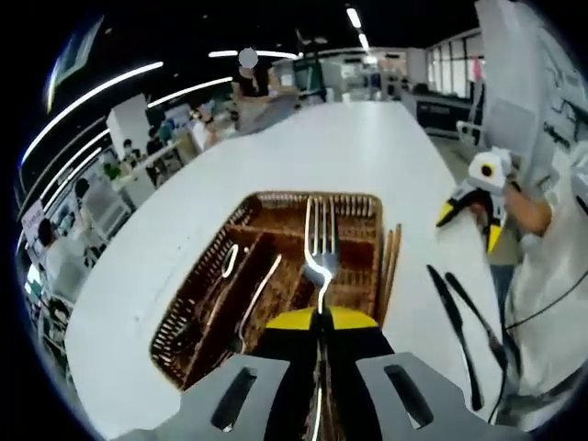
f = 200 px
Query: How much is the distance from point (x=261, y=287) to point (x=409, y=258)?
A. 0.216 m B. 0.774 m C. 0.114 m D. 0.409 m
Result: A
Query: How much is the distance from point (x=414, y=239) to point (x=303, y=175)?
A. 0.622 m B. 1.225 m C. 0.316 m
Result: C
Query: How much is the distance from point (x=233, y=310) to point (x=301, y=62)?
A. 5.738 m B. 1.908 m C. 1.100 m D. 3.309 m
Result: A
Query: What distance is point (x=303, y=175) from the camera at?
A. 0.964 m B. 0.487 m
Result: B
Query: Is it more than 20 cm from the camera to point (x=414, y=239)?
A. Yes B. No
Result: A
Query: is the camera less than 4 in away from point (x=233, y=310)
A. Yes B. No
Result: B
